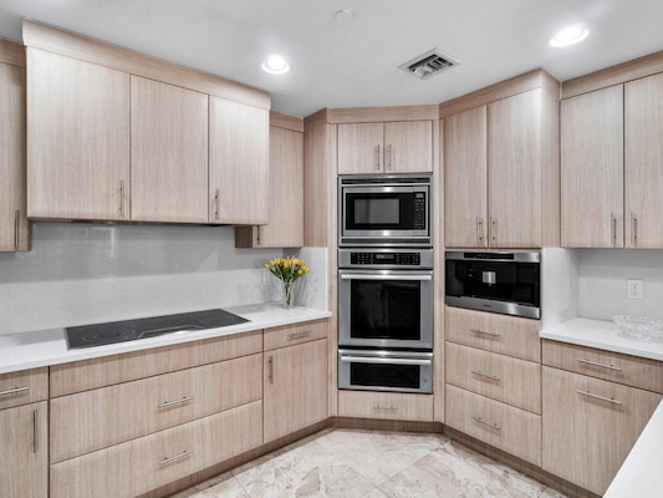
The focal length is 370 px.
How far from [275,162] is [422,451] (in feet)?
7.60

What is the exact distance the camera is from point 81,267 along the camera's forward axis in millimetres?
2231

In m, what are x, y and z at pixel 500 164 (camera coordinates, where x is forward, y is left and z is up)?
(2.43, -1.09, 0.54)

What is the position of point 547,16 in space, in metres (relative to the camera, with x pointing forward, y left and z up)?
(1.73, -0.98, 1.06)

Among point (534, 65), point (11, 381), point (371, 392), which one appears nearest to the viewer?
point (11, 381)

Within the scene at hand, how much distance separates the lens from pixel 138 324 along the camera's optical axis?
2.27 m

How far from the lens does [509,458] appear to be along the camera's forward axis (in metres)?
2.37

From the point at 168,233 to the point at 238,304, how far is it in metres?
0.78

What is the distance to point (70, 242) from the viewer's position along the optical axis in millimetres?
2193

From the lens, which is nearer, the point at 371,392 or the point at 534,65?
the point at 534,65

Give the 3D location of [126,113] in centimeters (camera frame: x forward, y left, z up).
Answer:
(200, 112, 74)

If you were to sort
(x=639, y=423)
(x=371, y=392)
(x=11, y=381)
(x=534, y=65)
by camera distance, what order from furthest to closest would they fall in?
(x=371, y=392) → (x=534, y=65) → (x=639, y=423) → (x=11, y=381)

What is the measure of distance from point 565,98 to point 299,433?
284 centimetres

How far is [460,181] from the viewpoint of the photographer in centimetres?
264

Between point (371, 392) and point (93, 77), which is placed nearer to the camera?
point (93, 77)

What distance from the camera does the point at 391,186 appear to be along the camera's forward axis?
9.07 feet

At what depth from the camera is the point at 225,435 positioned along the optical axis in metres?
2.21

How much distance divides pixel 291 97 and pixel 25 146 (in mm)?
1589

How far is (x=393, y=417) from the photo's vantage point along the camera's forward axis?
273 cm

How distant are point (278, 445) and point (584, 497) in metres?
1.79

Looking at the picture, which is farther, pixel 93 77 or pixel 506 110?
pixel 506 110

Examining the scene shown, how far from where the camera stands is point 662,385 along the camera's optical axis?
5.91 feet

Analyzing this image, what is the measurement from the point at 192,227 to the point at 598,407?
2.71 meters
